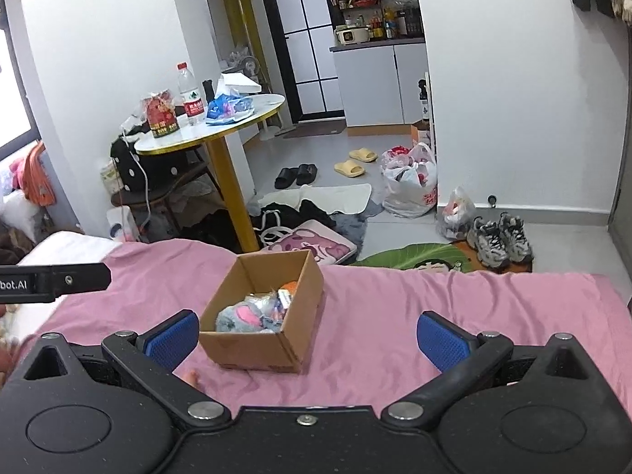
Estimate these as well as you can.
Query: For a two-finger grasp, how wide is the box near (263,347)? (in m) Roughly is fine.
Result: approx. 0.18 metres
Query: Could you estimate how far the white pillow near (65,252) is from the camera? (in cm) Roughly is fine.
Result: approx. 99 centimetres
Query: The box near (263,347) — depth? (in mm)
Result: approx. 436 millimetres
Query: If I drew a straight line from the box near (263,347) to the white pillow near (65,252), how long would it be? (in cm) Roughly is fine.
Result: approx. 98 centimetres
